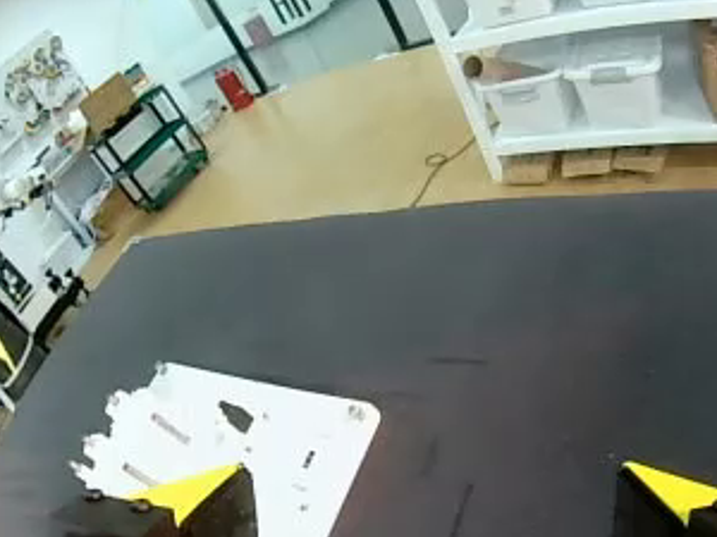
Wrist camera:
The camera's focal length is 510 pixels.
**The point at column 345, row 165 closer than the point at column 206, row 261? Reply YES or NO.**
NO

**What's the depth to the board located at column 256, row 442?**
About 0.386 m

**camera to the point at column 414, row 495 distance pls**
About 0.294 m

